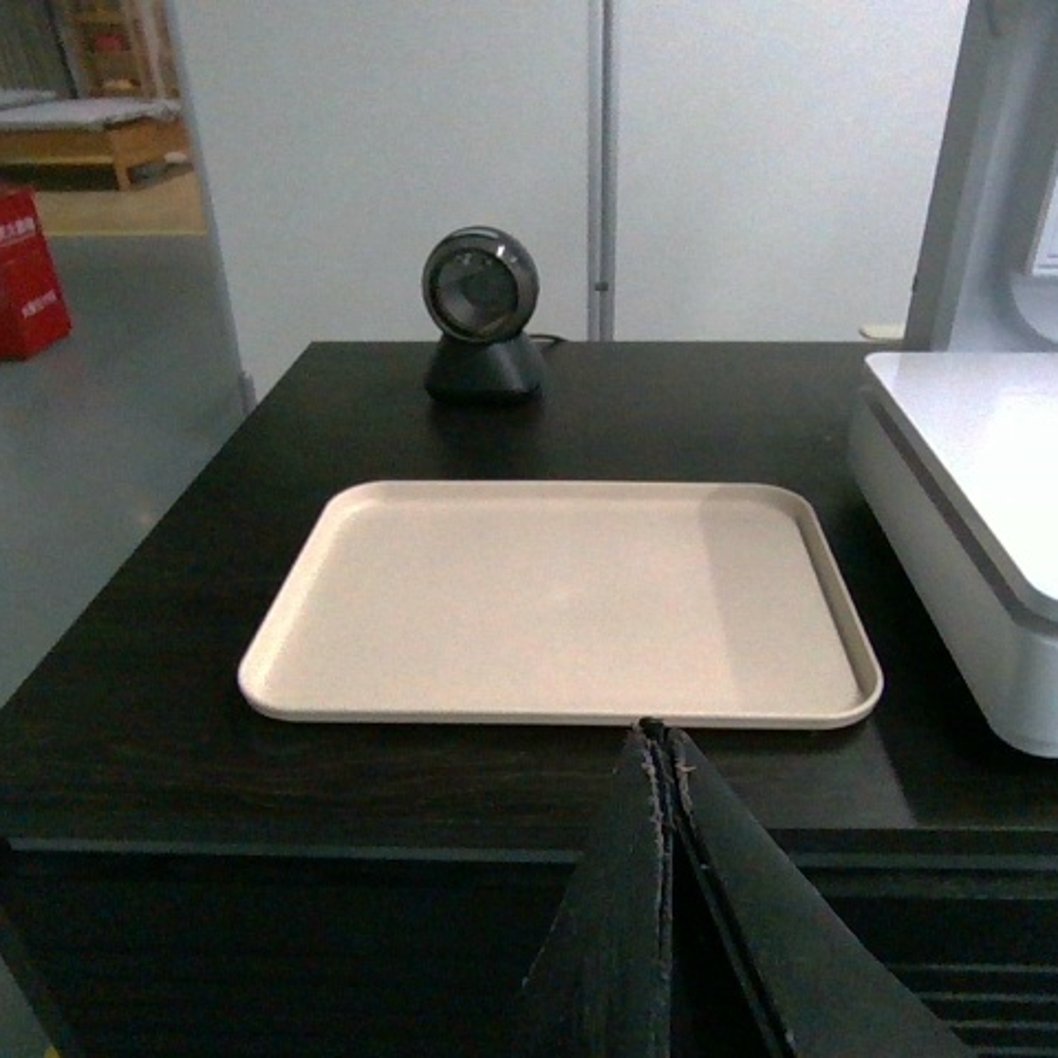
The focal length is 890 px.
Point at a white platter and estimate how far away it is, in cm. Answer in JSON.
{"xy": [435, 600], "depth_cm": 49.1}
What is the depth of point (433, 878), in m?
0.367
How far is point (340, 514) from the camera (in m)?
0.563
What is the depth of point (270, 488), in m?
0.608
